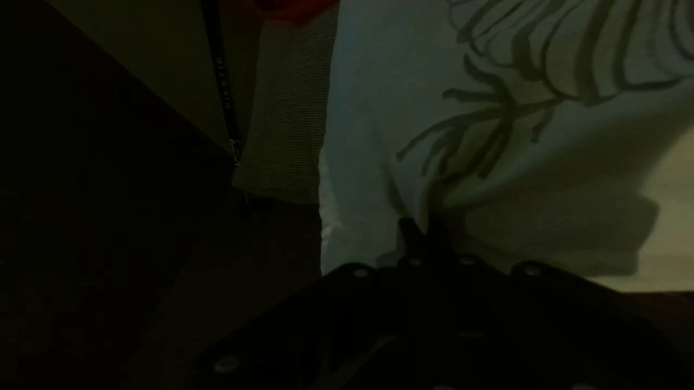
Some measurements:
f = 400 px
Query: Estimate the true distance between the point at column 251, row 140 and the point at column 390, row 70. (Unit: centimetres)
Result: 85.4
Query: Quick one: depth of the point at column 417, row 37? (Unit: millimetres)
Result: 184
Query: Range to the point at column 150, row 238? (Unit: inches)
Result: 45.9
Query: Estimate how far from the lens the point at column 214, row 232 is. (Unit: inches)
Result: 50.1
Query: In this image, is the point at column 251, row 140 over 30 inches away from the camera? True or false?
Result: True
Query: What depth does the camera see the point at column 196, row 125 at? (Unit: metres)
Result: 1.213
